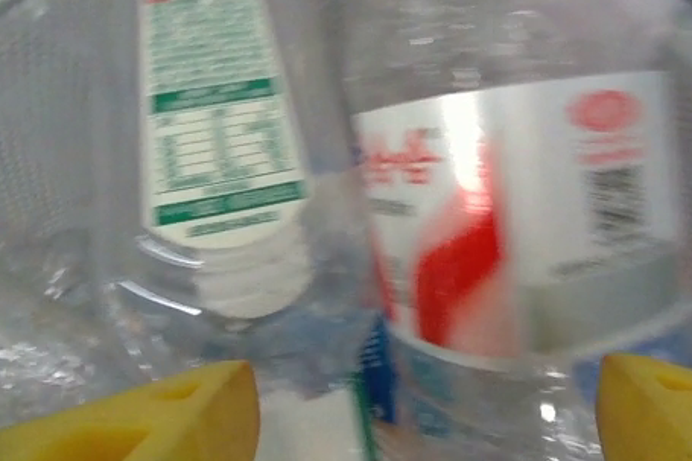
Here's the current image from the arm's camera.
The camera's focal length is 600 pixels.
In gripper-forward terms, how far away is the barcode at (618, 197) from the tips? In centimeters, please. Leave out the unit. -> 2.3
Which way should you move, and how far in each direction, so you point directly at the barcode at (618, 197)? In centimeters, please. Leave out the unit. Use signs: + is right and up. -> (3.4, 2.1)
